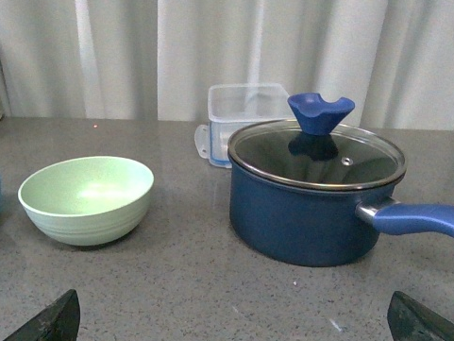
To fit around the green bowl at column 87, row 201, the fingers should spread 12.1 centimeters.
